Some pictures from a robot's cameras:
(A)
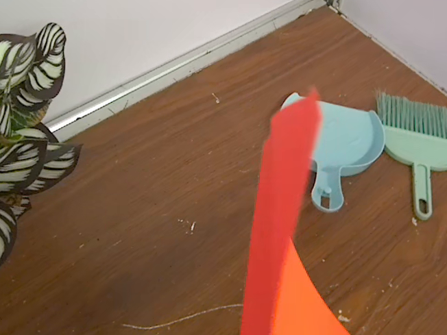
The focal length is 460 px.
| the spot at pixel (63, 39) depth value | 0.407 m |
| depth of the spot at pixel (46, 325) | 0.482 m |
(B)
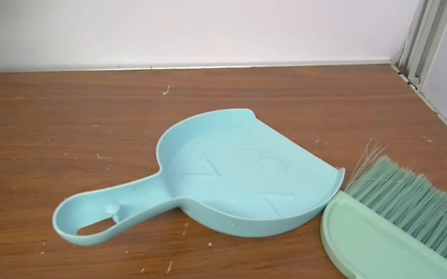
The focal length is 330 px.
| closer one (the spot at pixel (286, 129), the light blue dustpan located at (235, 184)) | the light blue dustpan located at (235, 184) |
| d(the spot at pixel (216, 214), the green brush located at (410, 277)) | 0.129 m |
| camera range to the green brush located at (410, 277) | 0.193 m |
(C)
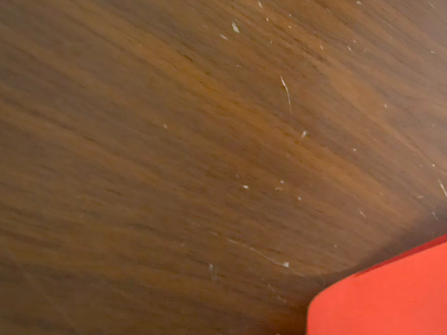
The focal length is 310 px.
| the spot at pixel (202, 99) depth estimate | 0.121 m |
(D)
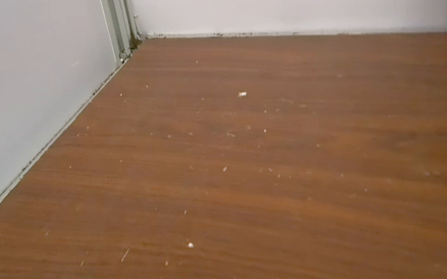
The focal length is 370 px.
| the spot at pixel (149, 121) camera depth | 0.346 m |
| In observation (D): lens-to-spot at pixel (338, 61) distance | 0.402 m |
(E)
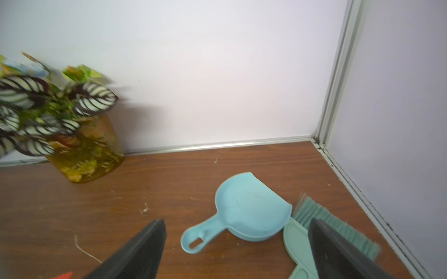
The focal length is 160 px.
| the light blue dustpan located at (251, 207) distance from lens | 0.320 m |
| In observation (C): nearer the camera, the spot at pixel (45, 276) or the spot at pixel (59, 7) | the spot at pixel (45, 276) |
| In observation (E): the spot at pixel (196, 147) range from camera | 0.522 m |
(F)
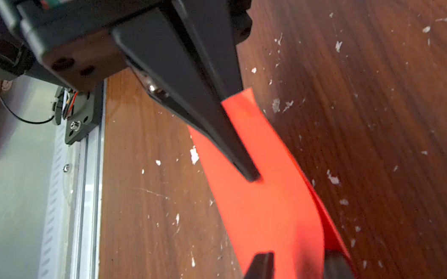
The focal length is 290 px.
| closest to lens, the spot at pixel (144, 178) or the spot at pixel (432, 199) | the spot at pixel (432, 199) |
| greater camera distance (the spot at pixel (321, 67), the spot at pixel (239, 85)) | the spot at pixel (321, 67) |
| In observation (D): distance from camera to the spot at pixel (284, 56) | 0.423 m |
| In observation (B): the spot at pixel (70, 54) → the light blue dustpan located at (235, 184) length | 0.325 m |
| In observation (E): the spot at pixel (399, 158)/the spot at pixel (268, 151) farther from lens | the spot at pixel (268, 151) |
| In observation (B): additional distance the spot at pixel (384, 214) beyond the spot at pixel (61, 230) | 0.045 m |
